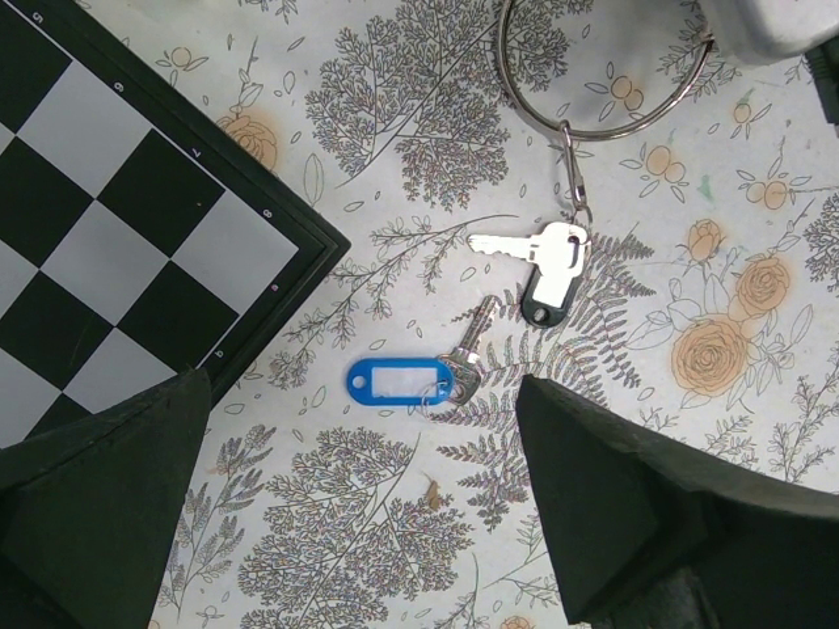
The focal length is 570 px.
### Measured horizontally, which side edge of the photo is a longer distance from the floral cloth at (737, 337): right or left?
left

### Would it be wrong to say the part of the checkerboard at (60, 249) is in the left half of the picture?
no

